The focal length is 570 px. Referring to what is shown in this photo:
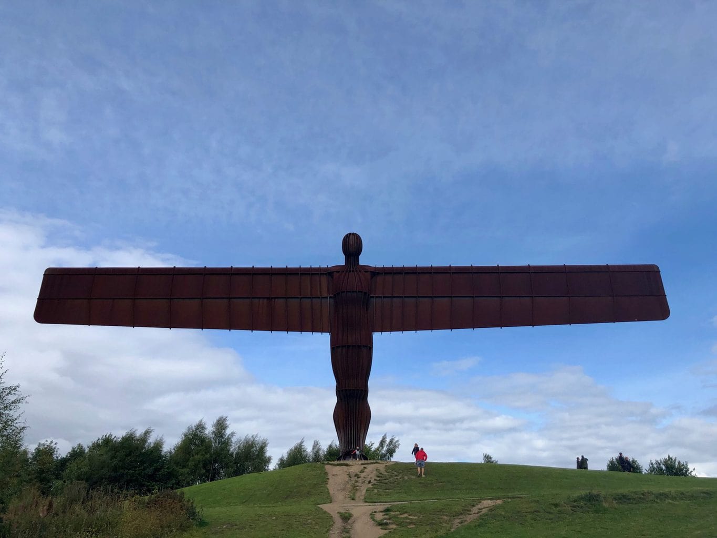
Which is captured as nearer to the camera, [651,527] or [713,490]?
[651,527]

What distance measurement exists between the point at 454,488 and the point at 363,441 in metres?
6.42

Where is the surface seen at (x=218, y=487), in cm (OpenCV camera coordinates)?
(-641, 1001, 2628)

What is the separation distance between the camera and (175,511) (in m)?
17.7

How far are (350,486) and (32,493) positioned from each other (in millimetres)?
11587

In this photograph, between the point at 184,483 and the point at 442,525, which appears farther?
the point at 184,483

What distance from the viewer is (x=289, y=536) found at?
16.6 metres

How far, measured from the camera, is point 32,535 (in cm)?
1481

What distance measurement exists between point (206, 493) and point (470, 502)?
12218 mm

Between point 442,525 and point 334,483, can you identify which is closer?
point 442,525

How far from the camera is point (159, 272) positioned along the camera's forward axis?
29.9 meters

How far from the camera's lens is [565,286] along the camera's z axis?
98.4ft

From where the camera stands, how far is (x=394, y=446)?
58562 mm

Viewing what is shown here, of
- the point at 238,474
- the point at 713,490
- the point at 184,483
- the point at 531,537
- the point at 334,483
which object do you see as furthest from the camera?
the point at 238,474

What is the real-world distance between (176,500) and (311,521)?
4.40m

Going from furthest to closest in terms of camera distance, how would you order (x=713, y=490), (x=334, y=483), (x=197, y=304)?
(x=197, y=304), (x=334, y=483), (x=713, y=490)

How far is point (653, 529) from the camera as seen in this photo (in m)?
15.9

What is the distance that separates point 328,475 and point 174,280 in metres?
12.7

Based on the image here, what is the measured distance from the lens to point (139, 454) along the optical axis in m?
36.7

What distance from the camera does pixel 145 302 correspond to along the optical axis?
2922 centimetres

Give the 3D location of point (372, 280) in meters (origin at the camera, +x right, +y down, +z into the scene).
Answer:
(0.74, 0.59, 29.86)

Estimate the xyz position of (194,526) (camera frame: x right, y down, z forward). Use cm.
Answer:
(-499, 785, 1745)

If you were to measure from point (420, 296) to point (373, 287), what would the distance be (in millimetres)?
2488
